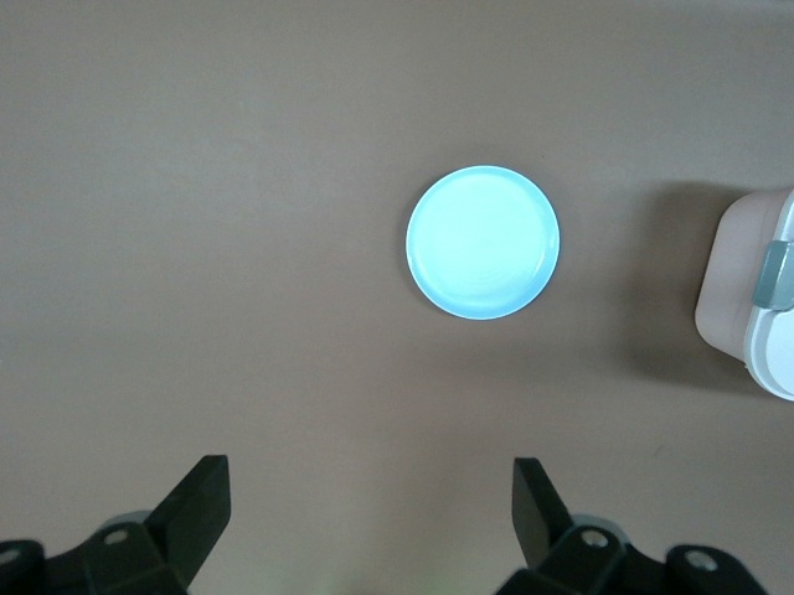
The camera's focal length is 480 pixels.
To pick up the blue plate at (484, 229), how wide is it across?
a. 7 inches b. 32 inches c. 4 inches d. 15 inches
Answer:
a
Depth estimate for the blue plate at (484, 229), please.
a. 23 inches b. 14 inches
Answer:
a
